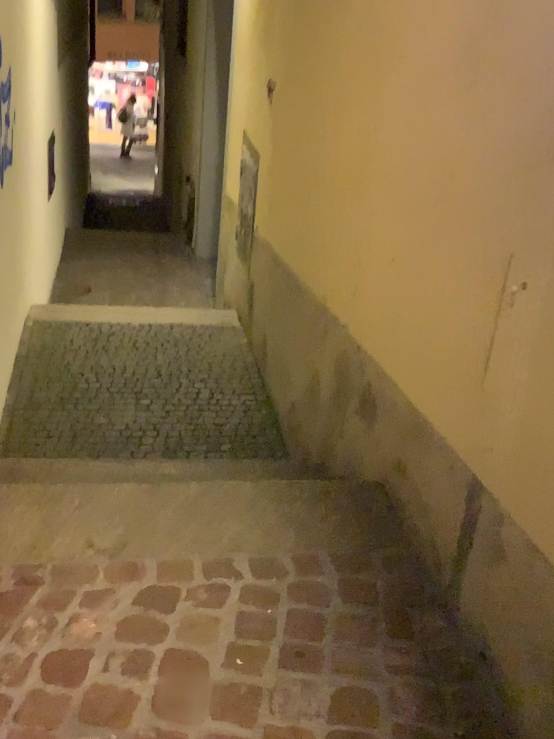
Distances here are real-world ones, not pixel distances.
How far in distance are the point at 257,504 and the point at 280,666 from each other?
26.9 inches

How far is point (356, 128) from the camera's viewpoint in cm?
276

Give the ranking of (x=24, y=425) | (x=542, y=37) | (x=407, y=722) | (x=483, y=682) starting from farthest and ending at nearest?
(x=24, y=425), (x=483, y=682), (x=407, y=722), (x=542, y=37)

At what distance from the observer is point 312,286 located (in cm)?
339

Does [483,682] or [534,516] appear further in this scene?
[483,682]

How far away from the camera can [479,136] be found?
179 cm

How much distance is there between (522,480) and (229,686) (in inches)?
27.4

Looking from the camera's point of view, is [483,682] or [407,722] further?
[483,682]

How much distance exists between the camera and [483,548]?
176 cm

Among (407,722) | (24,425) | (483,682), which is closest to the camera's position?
(407,722)

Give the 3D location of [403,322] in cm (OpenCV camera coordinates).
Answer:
(35, -13, 231)

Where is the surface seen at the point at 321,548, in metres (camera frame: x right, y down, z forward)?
(0.11, 0.45, 2.16)

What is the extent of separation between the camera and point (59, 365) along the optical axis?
475 cm

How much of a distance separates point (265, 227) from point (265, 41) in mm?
1089

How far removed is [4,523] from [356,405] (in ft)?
3.84

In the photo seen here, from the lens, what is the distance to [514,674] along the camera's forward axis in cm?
157

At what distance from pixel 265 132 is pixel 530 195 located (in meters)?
3.30

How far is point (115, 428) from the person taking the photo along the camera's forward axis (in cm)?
402

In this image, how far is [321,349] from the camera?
3233 millimetres

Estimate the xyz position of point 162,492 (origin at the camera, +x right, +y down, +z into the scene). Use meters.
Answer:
(-0.33, 0.35, 2.41)

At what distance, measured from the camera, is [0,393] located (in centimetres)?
380

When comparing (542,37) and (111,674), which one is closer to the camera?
(542,37)

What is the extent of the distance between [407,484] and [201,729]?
91 centimetres
